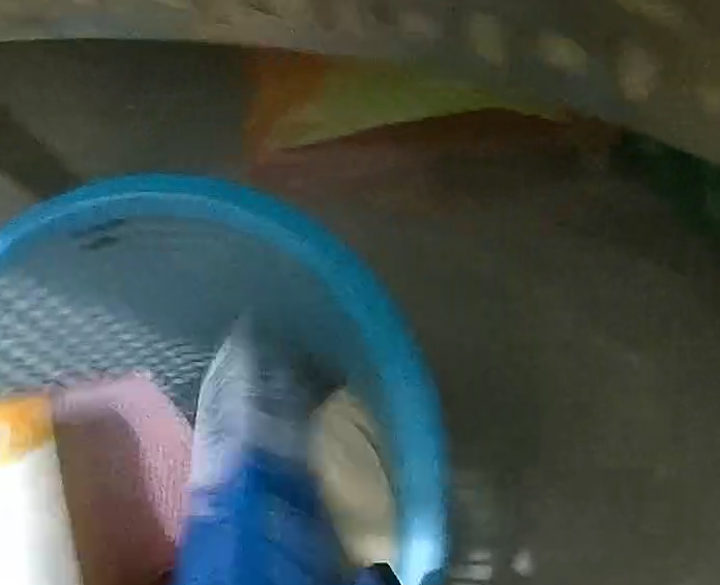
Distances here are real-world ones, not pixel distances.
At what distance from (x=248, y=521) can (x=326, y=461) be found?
3.8 cm

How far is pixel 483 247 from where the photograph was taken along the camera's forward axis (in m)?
0.424

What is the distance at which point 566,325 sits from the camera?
1.293ft

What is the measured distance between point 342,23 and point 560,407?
12.62 inches

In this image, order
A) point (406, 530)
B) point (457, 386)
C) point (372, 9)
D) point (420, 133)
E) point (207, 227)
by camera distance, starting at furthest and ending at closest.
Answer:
point (457, 386) → point (420, 133) → point (207, 227) → point (406, 530) → point (372, 9)

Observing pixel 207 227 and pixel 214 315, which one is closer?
pixel 207 227

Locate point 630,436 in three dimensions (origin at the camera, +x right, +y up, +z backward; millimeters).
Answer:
(170, -77, -360)

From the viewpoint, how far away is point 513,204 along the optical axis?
430 millimetres

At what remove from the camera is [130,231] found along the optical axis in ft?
0.789

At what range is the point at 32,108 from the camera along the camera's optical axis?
23.09 inches

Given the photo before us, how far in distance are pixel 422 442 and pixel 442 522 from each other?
22 millimetres

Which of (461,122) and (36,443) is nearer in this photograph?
(36,443)

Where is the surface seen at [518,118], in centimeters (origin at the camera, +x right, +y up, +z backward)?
(9.5, 10.1, -35.2)

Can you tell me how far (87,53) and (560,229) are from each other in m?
0.492

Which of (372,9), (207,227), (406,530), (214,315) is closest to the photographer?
(372,9)

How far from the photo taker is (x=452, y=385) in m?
0.392

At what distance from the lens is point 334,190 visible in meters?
0.460

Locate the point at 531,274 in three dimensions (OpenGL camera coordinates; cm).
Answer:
(11.4, 1.5, -41.1)

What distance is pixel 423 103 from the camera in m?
0.318

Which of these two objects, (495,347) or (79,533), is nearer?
(79,533)

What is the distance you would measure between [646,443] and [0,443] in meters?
0.348

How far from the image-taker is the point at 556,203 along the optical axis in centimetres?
42.4

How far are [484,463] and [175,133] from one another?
35.6cm
